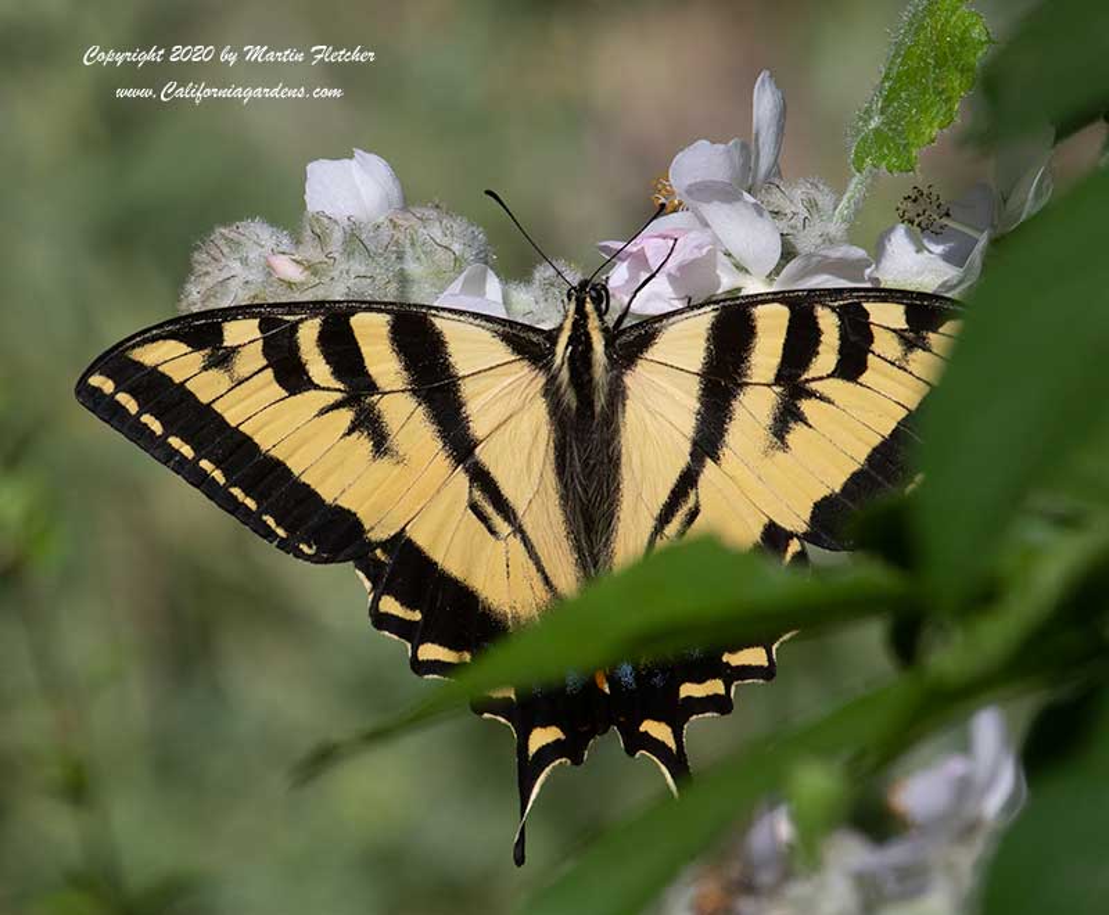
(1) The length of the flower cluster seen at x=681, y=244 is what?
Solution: 7.6 cm
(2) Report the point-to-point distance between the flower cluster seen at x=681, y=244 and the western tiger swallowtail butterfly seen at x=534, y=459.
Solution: 4.5 cm
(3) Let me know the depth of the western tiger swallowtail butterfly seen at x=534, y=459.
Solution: 24.6 cm
